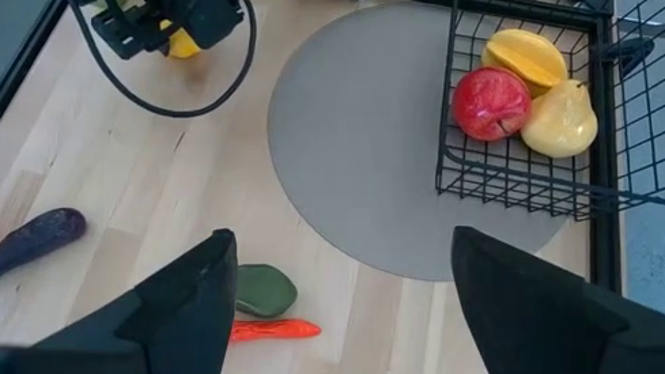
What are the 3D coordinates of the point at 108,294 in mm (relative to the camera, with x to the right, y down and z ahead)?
(-230, 110, 436)

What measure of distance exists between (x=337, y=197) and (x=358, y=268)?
0.270ft

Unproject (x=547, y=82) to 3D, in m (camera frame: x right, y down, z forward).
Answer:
(0.252, -0.123, 0.532)

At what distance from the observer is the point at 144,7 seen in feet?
1.39

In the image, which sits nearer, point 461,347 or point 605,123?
point 461,347

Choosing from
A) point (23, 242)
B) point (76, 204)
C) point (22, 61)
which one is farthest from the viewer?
point (22, 61)

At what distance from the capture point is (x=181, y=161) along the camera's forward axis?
1.647 feet

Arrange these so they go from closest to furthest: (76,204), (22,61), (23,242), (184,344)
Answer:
(184,344)
(23,242)
(76,204)
(22,61)

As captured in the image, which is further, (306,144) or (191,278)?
(306,144)

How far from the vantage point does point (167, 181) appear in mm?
491

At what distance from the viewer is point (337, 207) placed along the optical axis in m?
0.49

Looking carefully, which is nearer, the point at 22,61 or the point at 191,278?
the point at 191,278

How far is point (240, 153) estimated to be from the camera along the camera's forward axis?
1.682ft

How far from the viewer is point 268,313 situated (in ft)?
1.32

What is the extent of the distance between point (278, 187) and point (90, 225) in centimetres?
21.0

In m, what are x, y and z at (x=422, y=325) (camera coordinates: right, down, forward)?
(0.089, 0.139, 0.449)

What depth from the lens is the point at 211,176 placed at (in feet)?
1.63

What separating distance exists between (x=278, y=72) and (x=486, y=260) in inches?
19.95

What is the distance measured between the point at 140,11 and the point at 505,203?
44.0cm

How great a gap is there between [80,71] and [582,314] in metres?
0.62

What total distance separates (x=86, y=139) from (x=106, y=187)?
7.2 cm

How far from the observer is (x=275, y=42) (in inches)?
22.85

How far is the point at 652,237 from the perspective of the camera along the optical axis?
1.37 meters
